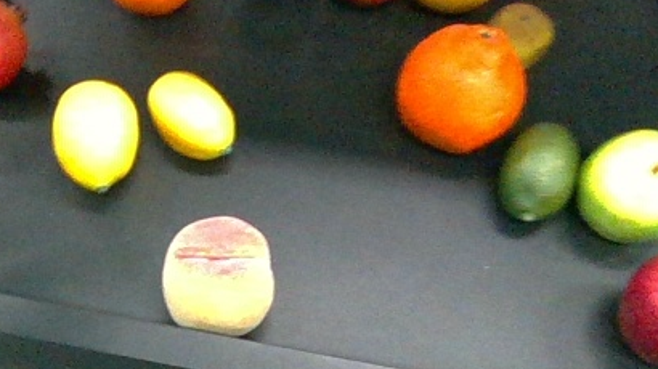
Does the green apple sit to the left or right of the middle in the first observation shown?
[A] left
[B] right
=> B
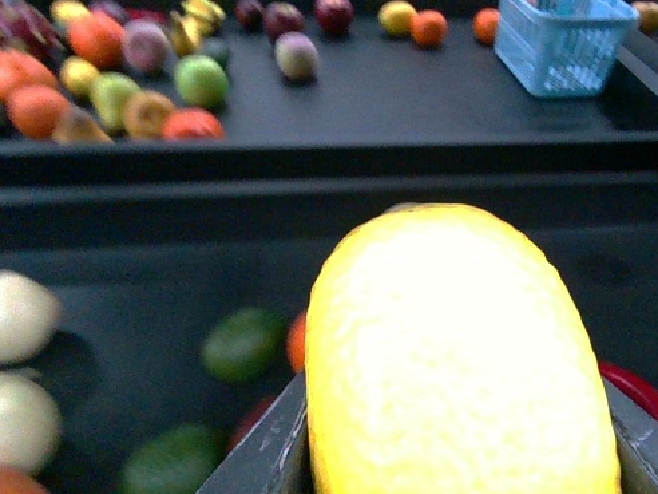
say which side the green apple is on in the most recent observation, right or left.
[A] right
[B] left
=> B
